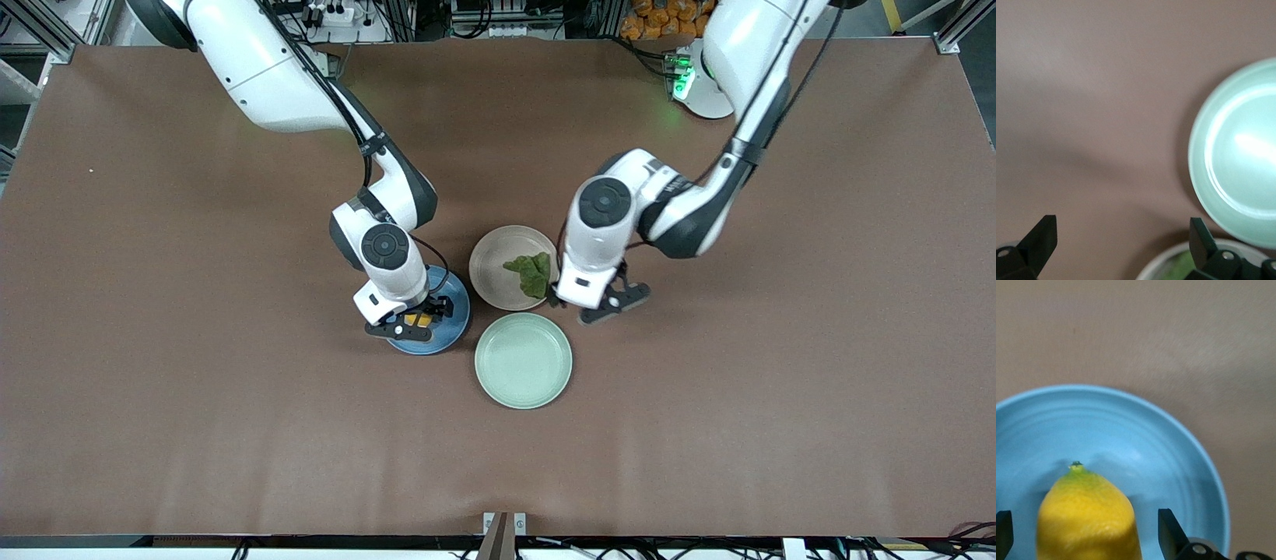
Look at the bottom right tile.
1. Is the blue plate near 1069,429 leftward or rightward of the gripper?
left
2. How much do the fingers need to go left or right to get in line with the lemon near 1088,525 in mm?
right: 4 millimeters
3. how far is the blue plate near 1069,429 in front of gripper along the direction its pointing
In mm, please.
8 millimeters
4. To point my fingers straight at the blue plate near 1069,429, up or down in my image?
up
